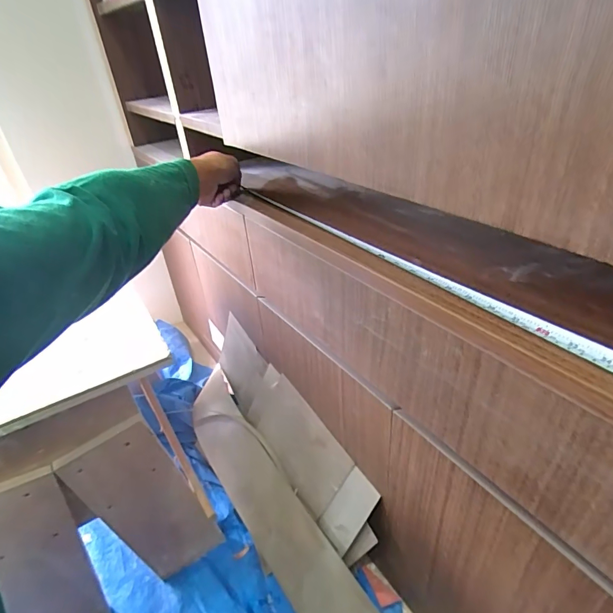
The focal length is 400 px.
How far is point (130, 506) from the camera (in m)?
0.726
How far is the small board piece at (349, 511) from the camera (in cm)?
72.1
